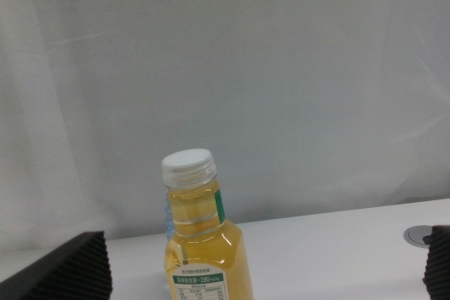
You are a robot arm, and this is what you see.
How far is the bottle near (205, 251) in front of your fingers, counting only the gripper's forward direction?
14.5 centimetres or so.
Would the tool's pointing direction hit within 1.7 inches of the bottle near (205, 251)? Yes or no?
No
